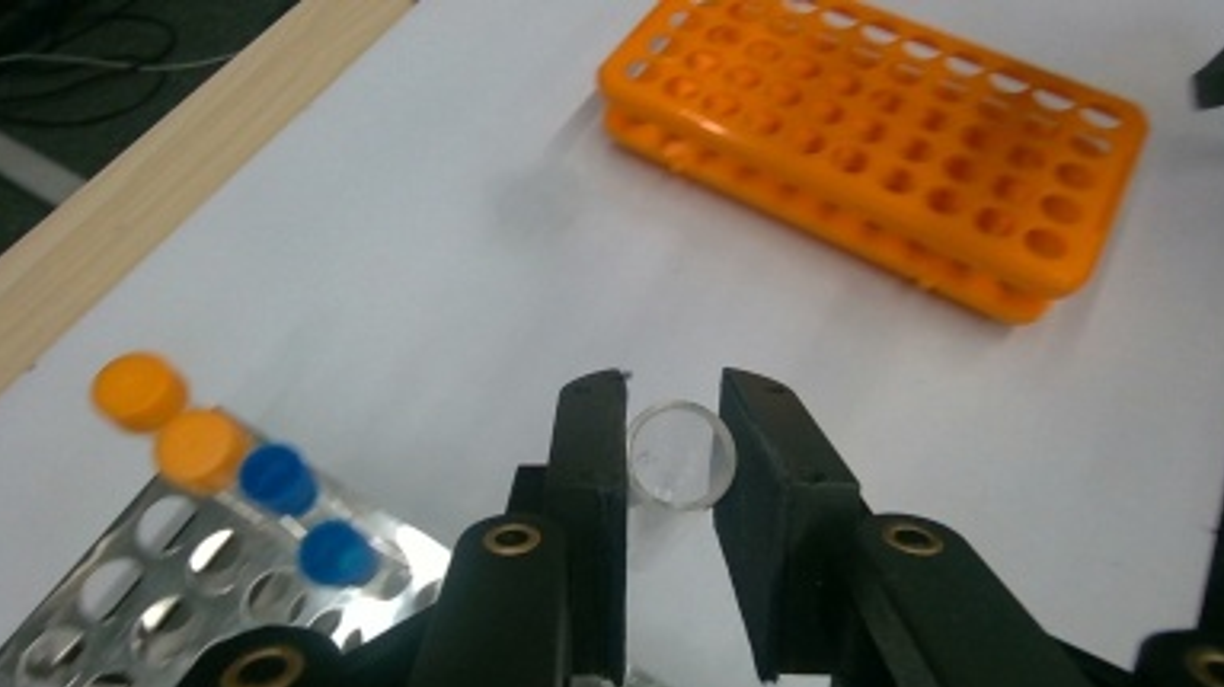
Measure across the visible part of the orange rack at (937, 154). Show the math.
Actual size ≈ 24.1 cm
Opposite edges: (621, 45), (1109, 227)
Size in pixels = √((1109 − 621)² + (227 − 45)²) = 521 px
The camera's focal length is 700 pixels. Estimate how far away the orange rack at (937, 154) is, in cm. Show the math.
Distance from the camera = focal length × actual size ÷ size in pixels = 700 × 24.1 ÷ 521 = 32.4 cm
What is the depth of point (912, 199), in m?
0.30
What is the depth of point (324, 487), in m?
0.23
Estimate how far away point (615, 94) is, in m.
0.34
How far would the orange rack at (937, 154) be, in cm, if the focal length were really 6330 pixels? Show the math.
Distance from the camera = focal length × actual size ÷ size in pixels = 6330 × 24.1 ÷ 521 = 292.8 cm
